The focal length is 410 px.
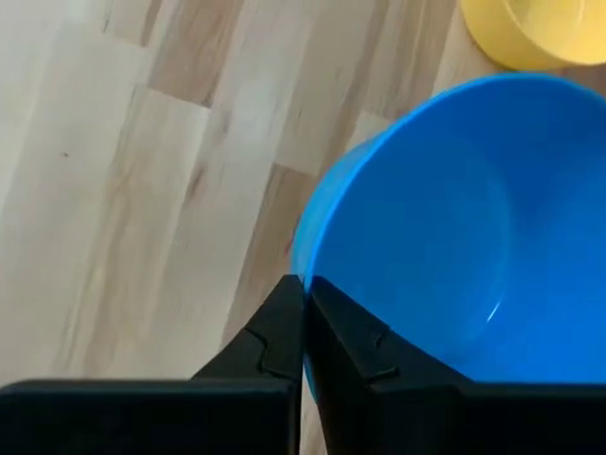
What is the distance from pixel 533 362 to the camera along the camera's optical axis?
15.3 cm

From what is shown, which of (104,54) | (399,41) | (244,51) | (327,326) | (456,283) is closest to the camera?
(327,326)

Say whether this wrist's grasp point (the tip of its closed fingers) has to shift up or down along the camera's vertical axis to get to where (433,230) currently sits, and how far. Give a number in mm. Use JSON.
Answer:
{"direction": "up", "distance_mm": 19}

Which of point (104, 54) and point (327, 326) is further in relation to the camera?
point (104, 54)

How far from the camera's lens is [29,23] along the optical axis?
0.210 metres

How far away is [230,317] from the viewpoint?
242 mm

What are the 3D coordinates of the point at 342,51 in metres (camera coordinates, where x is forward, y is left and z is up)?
(0.260, -0.024, 0.110)

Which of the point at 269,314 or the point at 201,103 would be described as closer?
the point at 269,314

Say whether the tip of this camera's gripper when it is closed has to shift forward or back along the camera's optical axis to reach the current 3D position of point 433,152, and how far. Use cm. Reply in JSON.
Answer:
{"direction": "forward", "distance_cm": 3.1}

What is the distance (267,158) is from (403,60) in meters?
0.112

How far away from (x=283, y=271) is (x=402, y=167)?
0.427 feet

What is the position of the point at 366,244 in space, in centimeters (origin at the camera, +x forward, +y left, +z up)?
(14.2, -2.1, -0.6)

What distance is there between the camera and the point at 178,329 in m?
0.234

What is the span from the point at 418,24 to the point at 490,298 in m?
0.194

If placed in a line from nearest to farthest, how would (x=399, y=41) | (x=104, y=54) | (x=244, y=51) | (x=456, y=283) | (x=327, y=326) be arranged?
(x=327, y=326)
(x=456, y=283)
(x=104, y=54)
(x=244, y=51)
(x=399, y=41)

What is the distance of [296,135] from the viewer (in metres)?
0.252

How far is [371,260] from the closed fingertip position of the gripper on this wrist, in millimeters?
43

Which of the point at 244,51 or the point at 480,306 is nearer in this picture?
the point at 480,306

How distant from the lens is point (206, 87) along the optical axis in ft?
0.777

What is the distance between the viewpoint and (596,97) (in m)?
0.119

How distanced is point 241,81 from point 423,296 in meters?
0.164

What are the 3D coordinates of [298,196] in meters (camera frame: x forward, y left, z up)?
(0.253, 0.003, 0.019)

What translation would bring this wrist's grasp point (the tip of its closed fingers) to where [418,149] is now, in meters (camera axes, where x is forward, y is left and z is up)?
(0.028, -0.037, 0.046)

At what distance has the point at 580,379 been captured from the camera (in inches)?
5.66

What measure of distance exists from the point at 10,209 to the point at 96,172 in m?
0.049

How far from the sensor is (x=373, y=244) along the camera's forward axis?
0.469 feet
